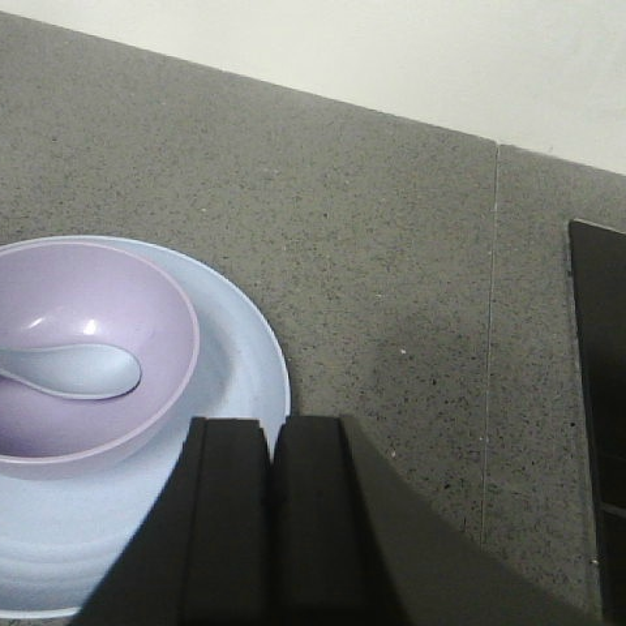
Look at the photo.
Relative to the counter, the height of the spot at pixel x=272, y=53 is 1.1 inches.
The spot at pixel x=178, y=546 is 9.0 inches above the counter.
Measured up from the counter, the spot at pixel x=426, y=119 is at 0.0 inches.
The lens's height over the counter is 12.1 inches.
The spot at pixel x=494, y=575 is 9.4 inches above the counter.
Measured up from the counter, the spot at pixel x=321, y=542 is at 8.9 inches.
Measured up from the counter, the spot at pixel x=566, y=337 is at 0.0 inches.
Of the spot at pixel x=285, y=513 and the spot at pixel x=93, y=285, the spot at pixel x=285, y=513 is higher.
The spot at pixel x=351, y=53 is 1.8 inches above the counter.
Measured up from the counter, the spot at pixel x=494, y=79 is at 2.1 inches.
